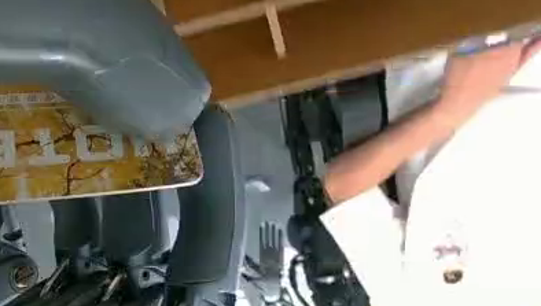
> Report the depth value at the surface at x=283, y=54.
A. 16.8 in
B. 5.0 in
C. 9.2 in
C
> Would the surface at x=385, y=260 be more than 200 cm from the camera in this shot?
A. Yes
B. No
B
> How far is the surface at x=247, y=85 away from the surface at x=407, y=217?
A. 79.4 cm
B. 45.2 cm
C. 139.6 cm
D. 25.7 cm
A
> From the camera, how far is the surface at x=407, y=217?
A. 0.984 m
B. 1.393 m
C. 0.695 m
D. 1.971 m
A
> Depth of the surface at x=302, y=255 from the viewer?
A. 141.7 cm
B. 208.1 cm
B
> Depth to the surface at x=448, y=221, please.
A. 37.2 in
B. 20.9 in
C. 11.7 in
A
